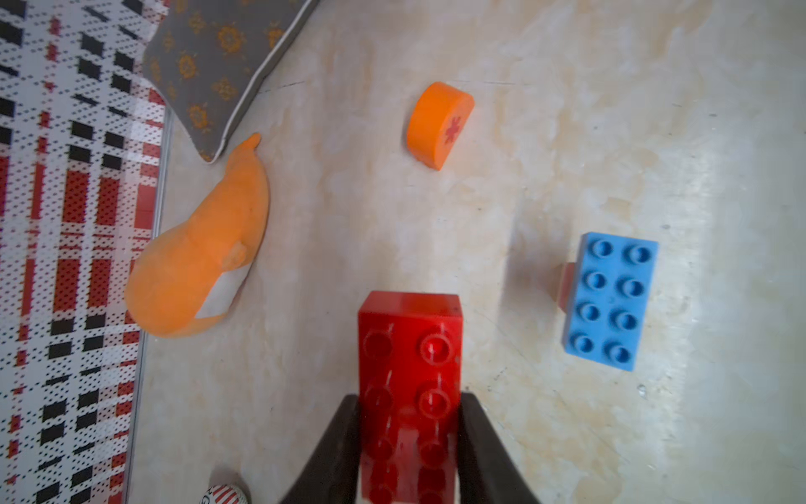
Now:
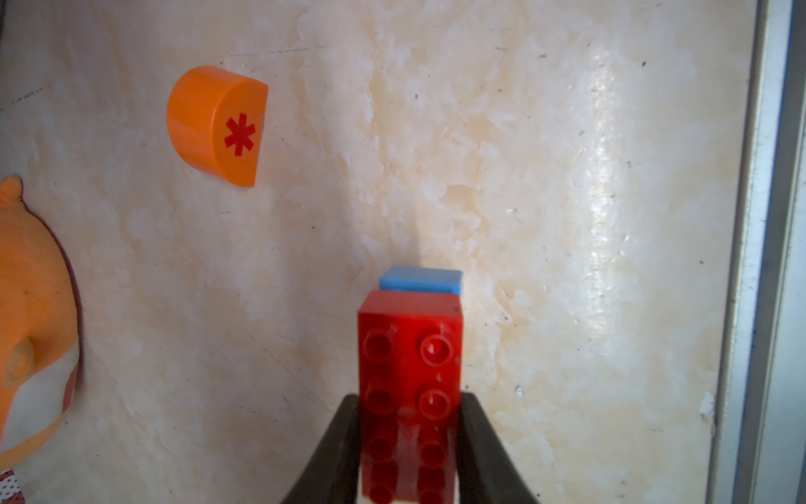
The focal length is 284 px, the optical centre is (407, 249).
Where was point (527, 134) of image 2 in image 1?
[690, 169]
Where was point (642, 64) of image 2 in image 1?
[803, 133]
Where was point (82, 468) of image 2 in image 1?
[205, 368]
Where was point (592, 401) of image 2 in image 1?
[721, 418]
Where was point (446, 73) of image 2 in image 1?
[625, 115]
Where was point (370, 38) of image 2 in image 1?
[567, 84]
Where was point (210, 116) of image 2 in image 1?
[447, 111]
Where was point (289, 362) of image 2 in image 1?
hidden
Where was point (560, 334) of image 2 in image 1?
[695, 344]
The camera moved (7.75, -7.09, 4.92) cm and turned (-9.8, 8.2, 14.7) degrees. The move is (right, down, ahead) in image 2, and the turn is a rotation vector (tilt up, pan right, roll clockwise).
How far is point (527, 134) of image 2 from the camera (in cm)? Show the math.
Match in image 1: (690, 169)
Lens distortion: small
With the camera's turn undone = (690, 169) rotated by (9.8, -8.2, -14.7) degrees = (605, 63)
Shift in x = 605 − 527 = 78 px
Pixels from centre = 605 − 407 = 198 px
Depth = (focal length × move right − pixels from centre × move ahead) / shift = (284 × 7.75 − 198 × 4.92) / 78 = (2201 − 974.16) / 78 = 1226.84 / 78 = 15.7 cm
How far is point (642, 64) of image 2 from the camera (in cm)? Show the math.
Match in image 1: (803, 133)
Lens distortion: small, but non-square pixels can throw off triangulation
Estimated depth ≈ 13.8 cm
